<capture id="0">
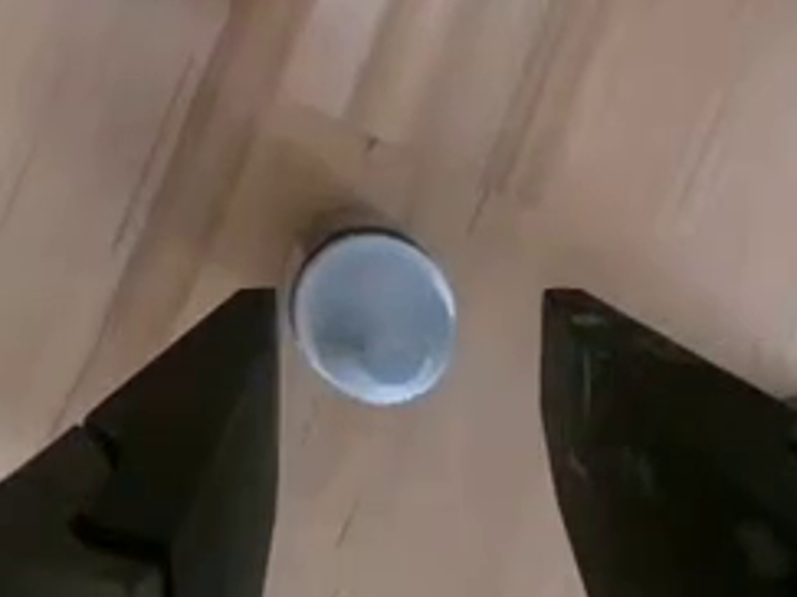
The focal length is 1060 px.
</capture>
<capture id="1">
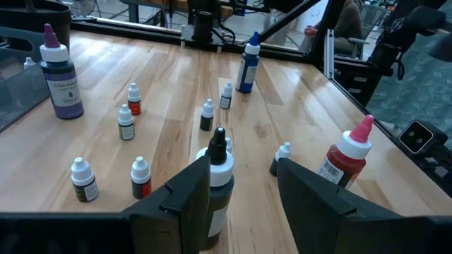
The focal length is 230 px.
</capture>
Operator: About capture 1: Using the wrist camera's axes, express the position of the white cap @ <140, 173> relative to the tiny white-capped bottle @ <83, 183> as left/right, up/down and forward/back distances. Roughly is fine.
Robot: 0.05 m right, 0.01 m up, 0.01 m forward
